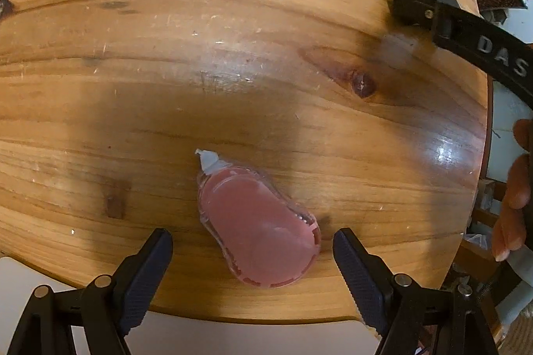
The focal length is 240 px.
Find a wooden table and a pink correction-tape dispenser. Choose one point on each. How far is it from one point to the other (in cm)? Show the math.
Wooden table: pixel (171, 62), depth ≈ 9.8 cm
Pink correction-tape dispenser: pixel (256, 223), depth ≈ 10.2 cm
Offset across the image ≈ 8.2 cm
Depth offset = 10.2 - 9.8 = 0.4 cm
Total distance = √(offset across the image² + depth offset²) = √(8.2² + 0.4²) = 8.2 cm
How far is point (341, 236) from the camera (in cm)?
10.8
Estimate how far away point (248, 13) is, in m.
0.10
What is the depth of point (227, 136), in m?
0.11
